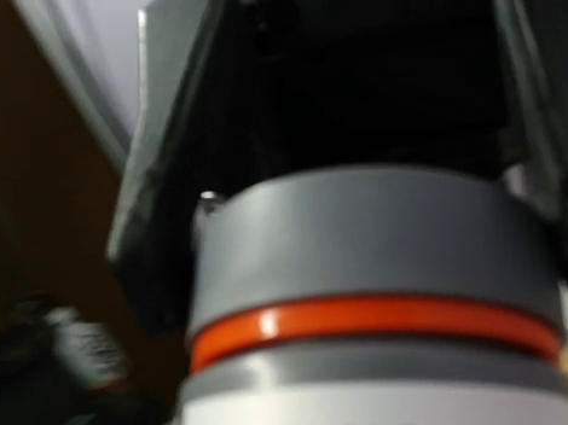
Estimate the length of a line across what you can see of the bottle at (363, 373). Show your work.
True span: about 4.1 cm
Endpoints: (192, 373), (560, 373)
Span in pixels = 560 - 192 = 368 px
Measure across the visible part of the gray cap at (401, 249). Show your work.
True span: about 4.3 cm
Endpoints: (200, 254), (547, 246)
Span in pixels = sqrt((547 - 200)^2 + (254 - 246)^2) = 347 px
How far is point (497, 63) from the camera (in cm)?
13.4
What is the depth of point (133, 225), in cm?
7.7
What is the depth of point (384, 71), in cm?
13.5
